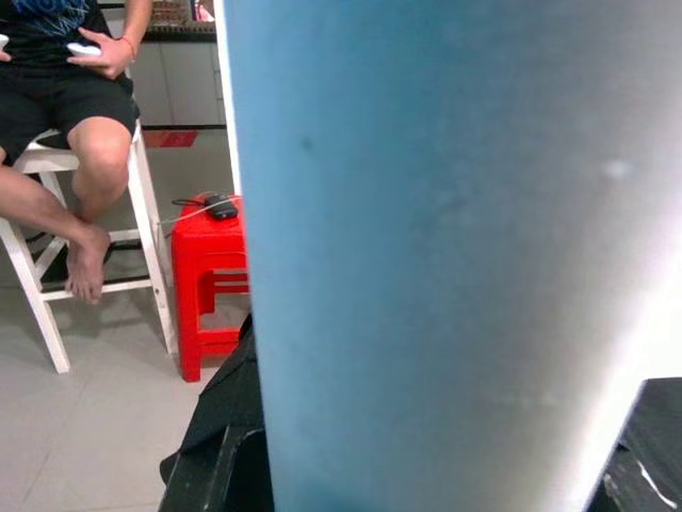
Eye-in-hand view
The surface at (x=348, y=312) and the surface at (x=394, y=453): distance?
0.023m
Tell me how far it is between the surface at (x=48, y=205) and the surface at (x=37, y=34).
0.417m
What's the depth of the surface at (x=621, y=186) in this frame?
0.045m
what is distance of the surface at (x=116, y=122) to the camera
1.083m
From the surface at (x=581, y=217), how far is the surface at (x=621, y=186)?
0.005m
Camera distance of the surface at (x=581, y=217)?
0.047m
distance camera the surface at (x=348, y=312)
0.054m
